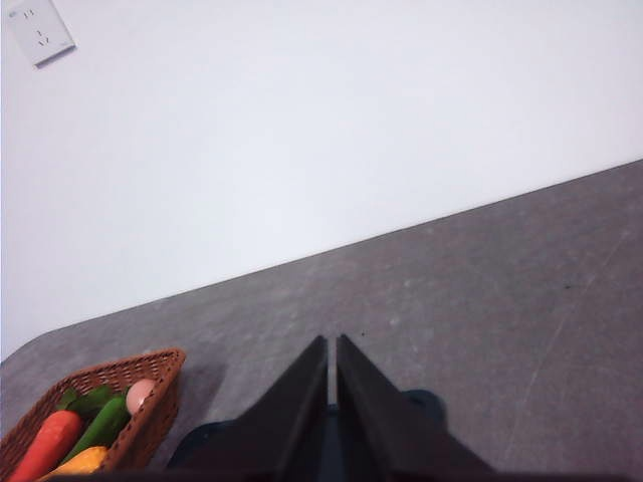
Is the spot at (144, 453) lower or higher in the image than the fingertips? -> lower
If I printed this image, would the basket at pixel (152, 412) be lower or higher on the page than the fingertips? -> lower
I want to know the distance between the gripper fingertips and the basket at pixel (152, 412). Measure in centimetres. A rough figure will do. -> ~40 centimeters
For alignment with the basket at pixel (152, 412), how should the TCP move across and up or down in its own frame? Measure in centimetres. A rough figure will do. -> left 18 centimeters; down 25 centimeters
